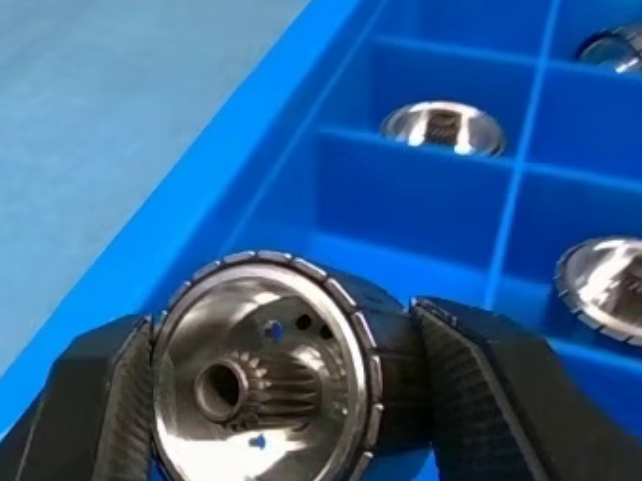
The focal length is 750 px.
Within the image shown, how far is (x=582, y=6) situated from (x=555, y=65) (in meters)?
0.043

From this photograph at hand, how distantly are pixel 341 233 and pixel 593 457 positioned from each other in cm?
14.9

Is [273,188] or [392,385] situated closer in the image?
[392,385]

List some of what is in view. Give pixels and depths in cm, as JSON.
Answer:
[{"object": "roller", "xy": [266, 392], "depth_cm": 9.6}]

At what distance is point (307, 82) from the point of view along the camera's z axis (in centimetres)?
19.0

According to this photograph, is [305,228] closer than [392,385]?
No

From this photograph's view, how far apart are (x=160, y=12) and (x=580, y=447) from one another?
0.354 meters

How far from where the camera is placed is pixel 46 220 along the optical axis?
248 mm

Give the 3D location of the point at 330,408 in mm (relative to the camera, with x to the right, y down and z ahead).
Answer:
(1, 21, 98)

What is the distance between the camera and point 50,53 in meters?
0.342

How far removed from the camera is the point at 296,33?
20.5 centimetres

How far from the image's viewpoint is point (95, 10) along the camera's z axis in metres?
0.380

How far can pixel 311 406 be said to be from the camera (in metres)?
0.098

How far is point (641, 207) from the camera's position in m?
0.192

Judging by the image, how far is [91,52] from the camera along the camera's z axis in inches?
13.57

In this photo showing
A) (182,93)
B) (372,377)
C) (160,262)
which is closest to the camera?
(372,377)

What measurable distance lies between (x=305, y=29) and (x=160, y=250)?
97 millimetres

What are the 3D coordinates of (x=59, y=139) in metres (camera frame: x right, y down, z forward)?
(-0.104, -0.041, 0.287)
